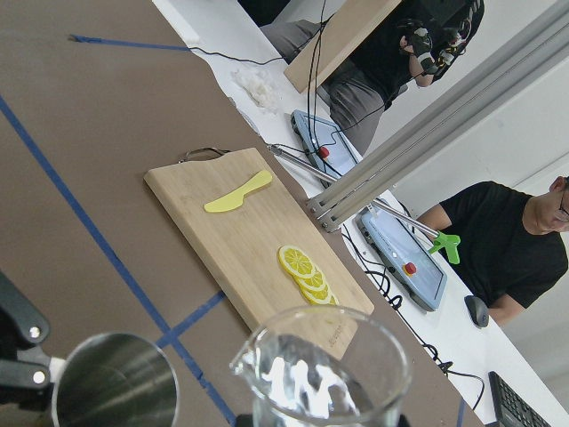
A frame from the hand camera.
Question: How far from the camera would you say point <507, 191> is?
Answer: 153.5cm

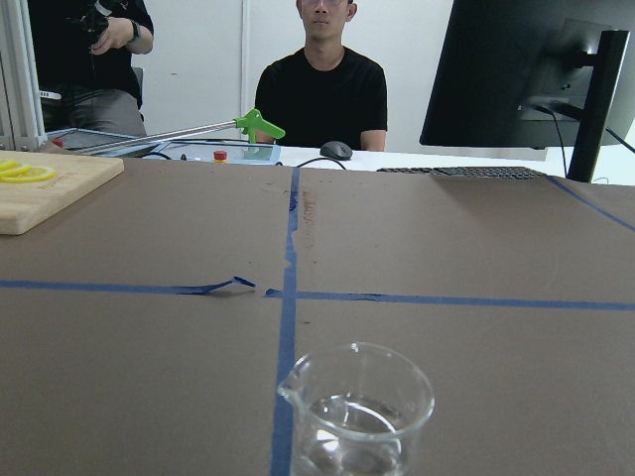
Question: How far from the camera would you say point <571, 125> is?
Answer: 86.3cm

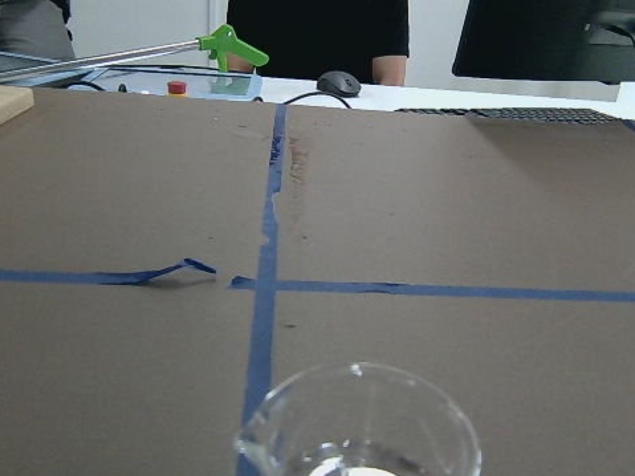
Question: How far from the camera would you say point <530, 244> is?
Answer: 38.6cm

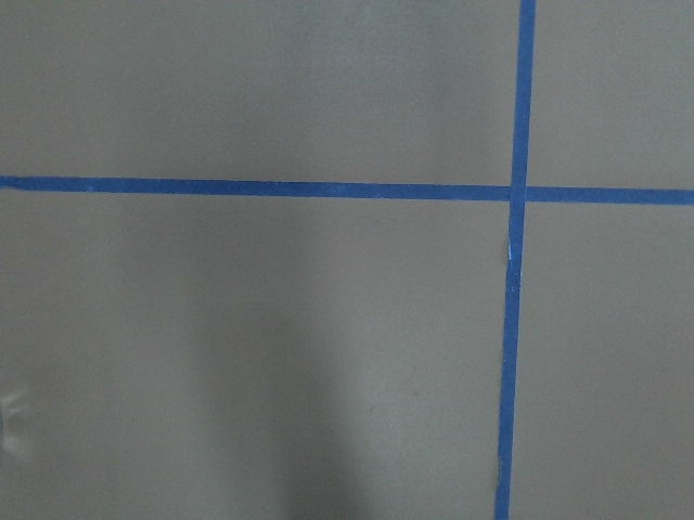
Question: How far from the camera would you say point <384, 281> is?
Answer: 34.3cm

